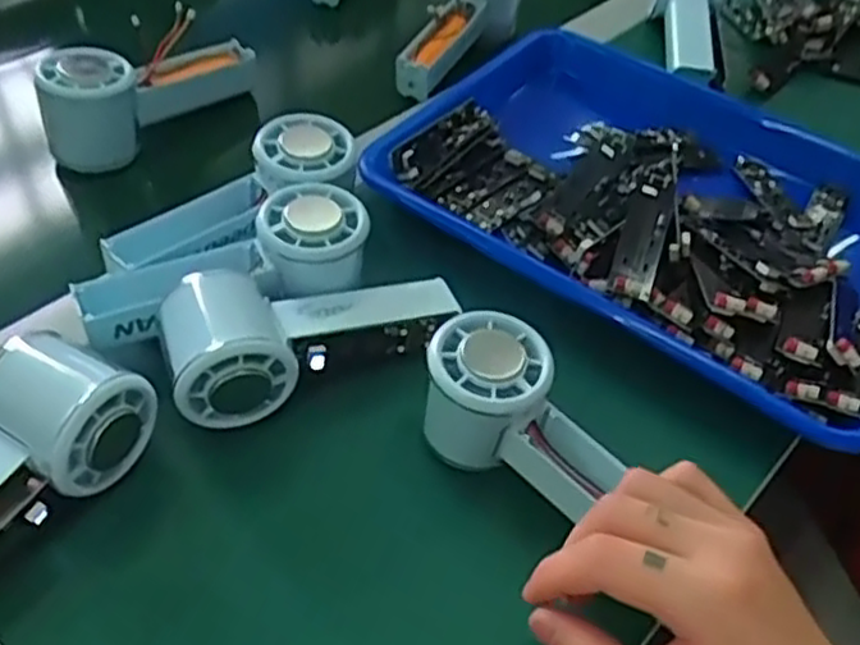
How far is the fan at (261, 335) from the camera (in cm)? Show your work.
Edges: (158, 311), (462, 311)
Real span ≈ 15.3 cm
Span in the image = 462 − 158 = 304 px
Focal length ≈ 840 px
Distance from the camera = focal length × real span ÷ span in the image = 840 × 15.3 ÷ 304 = 42.3 cm
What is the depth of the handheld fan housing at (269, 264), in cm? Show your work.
Edges: (74, 297), (369, 224)
Real span ≈ 15.8 cm
Span in the image = √((369 − 74)² + (297 − 224)²) = 304 px
Distance from the camera = focal length × real span ÷ span in the image = 840 × 15.8 ÷ 304 = 43.7 cm
